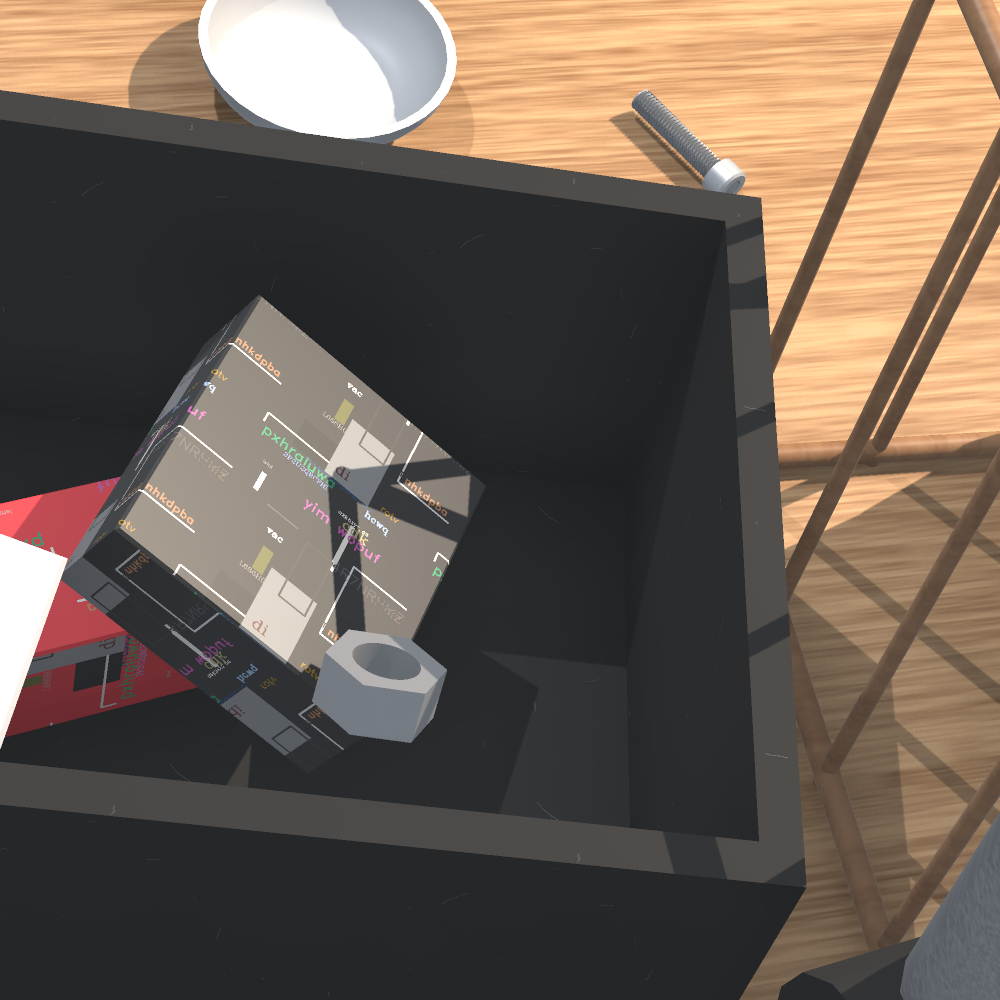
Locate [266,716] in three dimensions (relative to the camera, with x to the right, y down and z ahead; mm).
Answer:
(-56, 52, 629)

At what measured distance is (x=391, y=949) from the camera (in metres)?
0.58

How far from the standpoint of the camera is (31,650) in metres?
0.58

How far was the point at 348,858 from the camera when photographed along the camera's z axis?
1.792 ft

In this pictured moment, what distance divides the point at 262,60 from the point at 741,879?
1.242ft

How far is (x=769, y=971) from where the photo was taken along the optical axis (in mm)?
677

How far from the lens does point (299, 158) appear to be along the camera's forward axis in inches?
25.62

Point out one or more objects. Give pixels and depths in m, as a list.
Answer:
- bolt (689, 146): 0.839 m
- bowl (329, 64): 0.837 m

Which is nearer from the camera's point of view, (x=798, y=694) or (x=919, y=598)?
(x=919, y=598)

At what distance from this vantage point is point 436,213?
2.181 feet

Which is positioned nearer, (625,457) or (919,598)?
(919,598)

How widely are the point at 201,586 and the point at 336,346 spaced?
4.72 inches

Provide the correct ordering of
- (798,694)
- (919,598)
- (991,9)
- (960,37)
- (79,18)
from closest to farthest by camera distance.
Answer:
(991,9) < (919,598) < (798,694) < (79,18) < (960,37)

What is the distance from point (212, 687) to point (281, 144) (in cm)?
13.7

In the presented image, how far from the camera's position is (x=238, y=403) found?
64.2cm

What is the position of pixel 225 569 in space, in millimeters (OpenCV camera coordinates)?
(-65, 16, 615)

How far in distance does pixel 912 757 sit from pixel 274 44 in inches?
12.15

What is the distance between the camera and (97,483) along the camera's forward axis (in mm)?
679
